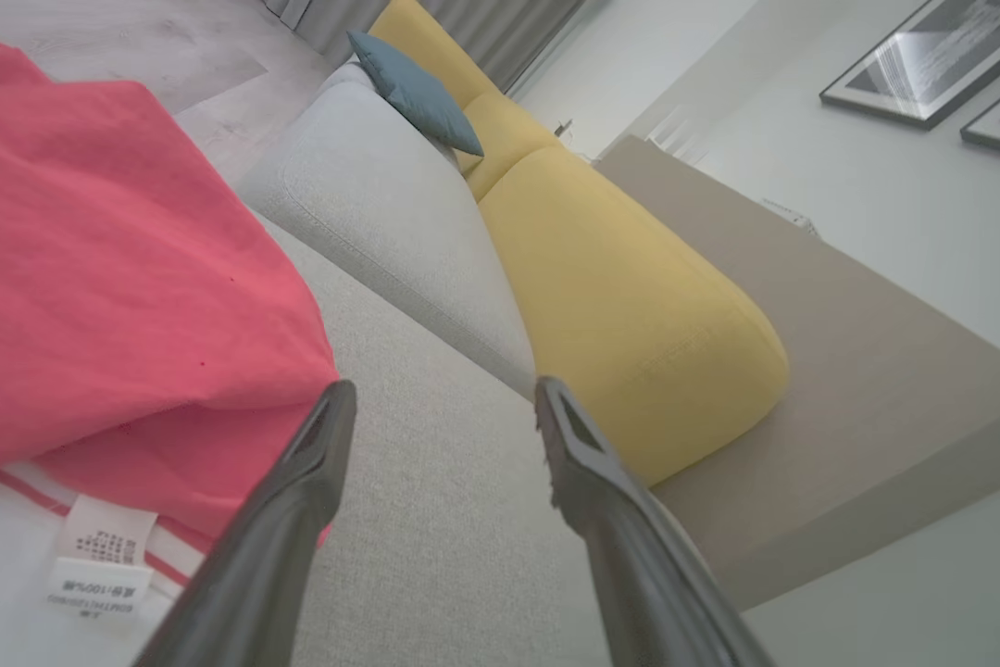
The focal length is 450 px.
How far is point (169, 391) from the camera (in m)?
0.133
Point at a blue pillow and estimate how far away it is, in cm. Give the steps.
Pixel: (416, 88)
Edge pixels: (351, 31), (482, 156)
Size in pixels = sqrt((482 - 351)**2 + (156 - 31)**2) = 181 px
Real size ~ 65.8 cm
Distance = focal length * real size / size in pixels = 450 * 65.8 / 181 = 163.6 cm
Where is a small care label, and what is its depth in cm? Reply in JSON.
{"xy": [98, 554], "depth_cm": 13.3}
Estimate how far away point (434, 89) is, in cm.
168.2
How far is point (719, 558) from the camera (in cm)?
78.4
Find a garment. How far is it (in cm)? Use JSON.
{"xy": [34, 269], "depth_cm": 11.8}
